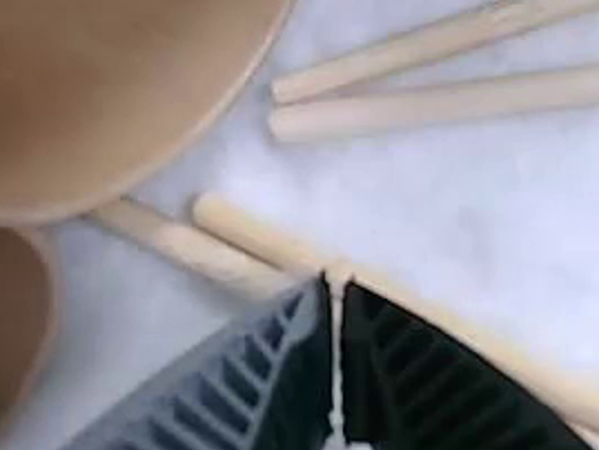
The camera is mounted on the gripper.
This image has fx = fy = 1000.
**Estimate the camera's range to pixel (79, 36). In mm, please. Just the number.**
151

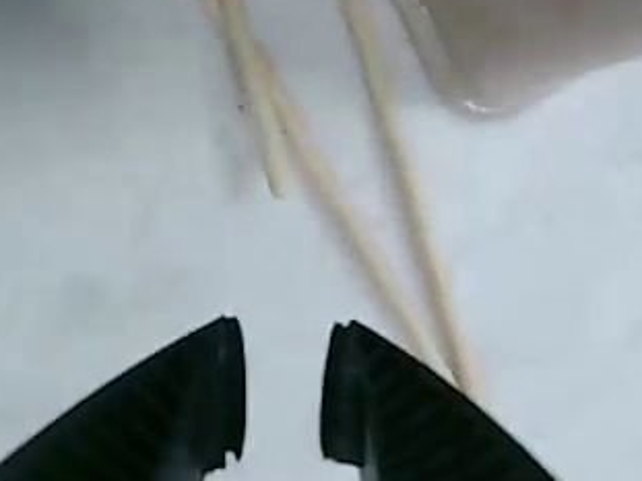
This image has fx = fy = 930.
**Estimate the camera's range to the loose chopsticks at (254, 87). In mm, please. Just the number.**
249

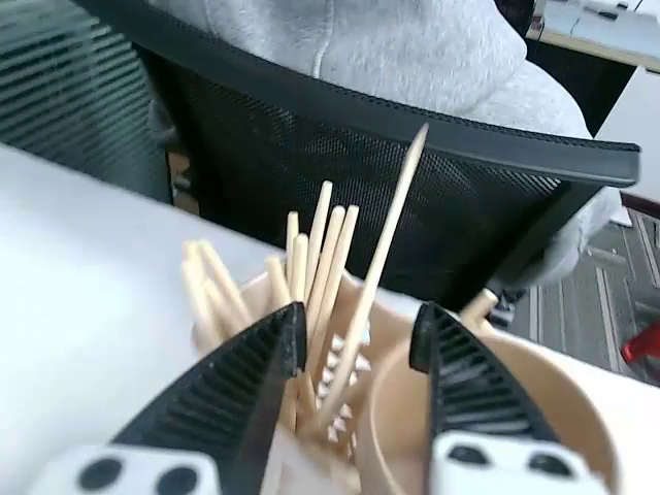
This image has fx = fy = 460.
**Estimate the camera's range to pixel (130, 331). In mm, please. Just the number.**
355

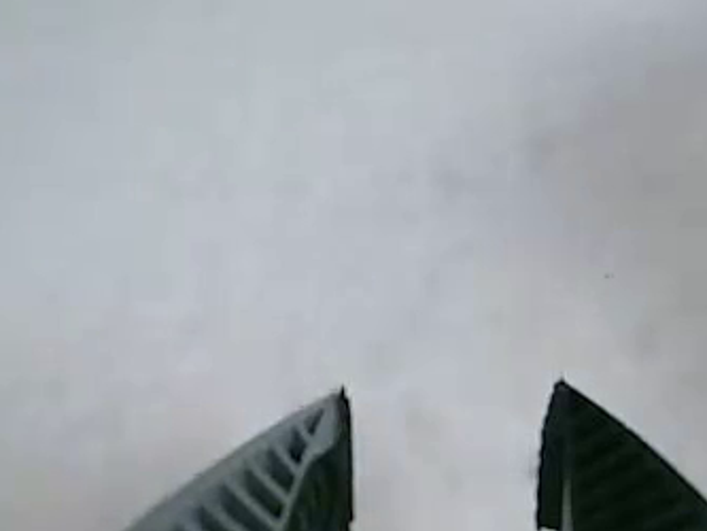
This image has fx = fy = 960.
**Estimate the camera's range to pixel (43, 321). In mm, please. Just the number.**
242

